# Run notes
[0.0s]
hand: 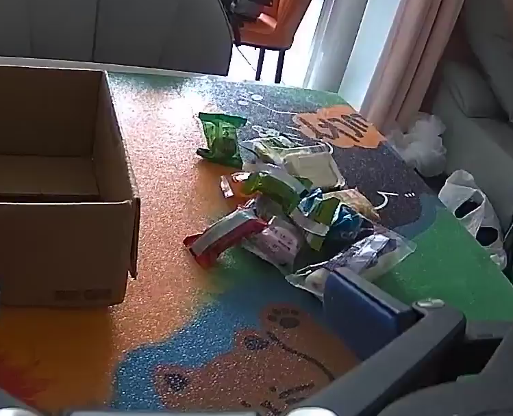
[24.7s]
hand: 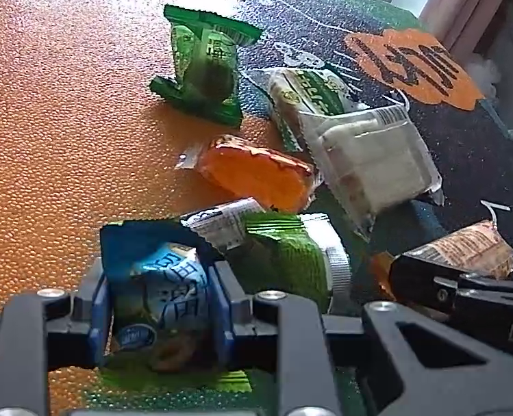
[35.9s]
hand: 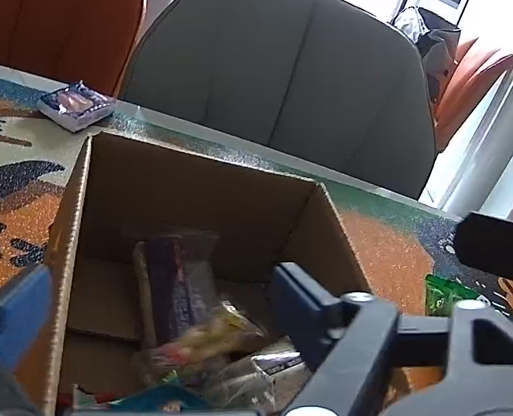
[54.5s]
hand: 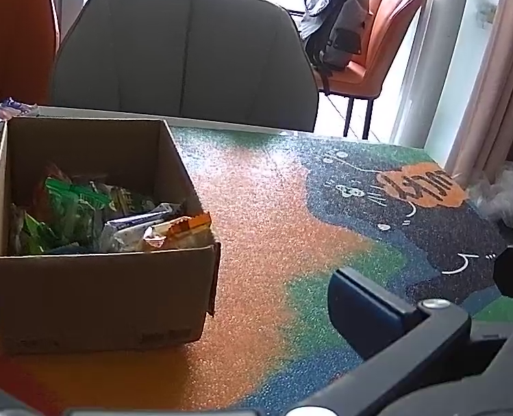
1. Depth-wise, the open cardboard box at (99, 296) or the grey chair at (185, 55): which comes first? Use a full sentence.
For the open cardboard box at (99, 296) versus the grey chair at (185, 55), closer to the camera is the open cardboard box.
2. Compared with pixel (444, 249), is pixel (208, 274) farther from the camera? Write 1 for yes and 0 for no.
0
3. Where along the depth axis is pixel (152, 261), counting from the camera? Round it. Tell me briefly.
The camera sees pixel (152, 261) at a depth of 0.32 m.
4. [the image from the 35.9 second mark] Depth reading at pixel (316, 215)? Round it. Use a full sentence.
From where the picture was taken, pixel (316, 215) is about 0.33 m away.
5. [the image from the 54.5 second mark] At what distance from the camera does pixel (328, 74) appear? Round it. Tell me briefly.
Pixel (328, 74) is at a depth of 2.07 m.
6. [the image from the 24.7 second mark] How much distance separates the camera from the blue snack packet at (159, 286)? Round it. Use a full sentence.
Along the camera's viewing axis, the blue snack packet at (159, 286) is 0.13 m out.
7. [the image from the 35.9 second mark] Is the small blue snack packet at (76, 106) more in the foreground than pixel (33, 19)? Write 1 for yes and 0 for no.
1
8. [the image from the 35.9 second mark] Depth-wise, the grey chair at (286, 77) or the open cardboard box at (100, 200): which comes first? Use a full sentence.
Between the grey chair at (286, 77) and the open cardboard box at (100, 200), the one closer to the camera is the open cardboard box.
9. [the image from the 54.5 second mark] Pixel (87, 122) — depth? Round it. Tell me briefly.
The scene depth at pixel (87, 122) is 0.46 m.
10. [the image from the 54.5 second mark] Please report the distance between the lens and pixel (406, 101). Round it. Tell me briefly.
The range from the camera to pixel (406, 101) is 2.18 m.
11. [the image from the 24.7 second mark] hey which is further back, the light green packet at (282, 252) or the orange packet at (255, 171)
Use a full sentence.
When the light green packet at (282, 252) and the orange packet at (255, 171) are compared by camera distance, the farther is the orange packet.
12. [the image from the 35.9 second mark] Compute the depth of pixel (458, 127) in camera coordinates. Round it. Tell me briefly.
Pixel (458, 127) lies at roughly 1.97 m from the camera.
